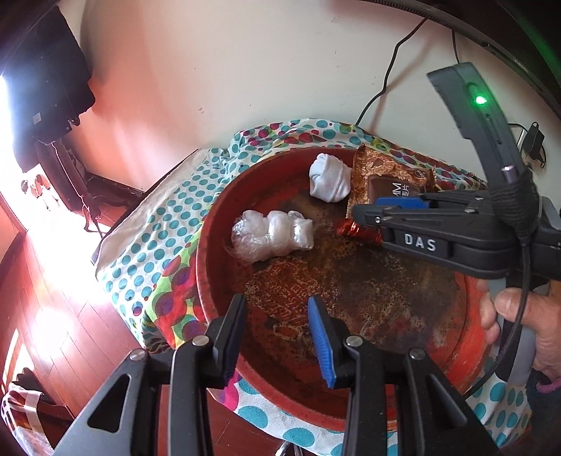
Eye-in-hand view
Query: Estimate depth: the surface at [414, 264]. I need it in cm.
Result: About 20.6 cm.
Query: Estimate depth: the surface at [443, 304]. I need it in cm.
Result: About 17.4 cm.
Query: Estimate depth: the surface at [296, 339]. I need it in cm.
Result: About 16.3 cm.
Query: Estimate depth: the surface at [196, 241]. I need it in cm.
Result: About 22.0 cm.
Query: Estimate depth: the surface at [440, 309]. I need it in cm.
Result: About 17.1 cm.
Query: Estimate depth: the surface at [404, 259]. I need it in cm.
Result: About 21.1 cm.
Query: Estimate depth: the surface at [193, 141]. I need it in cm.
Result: About 64.1 cm.
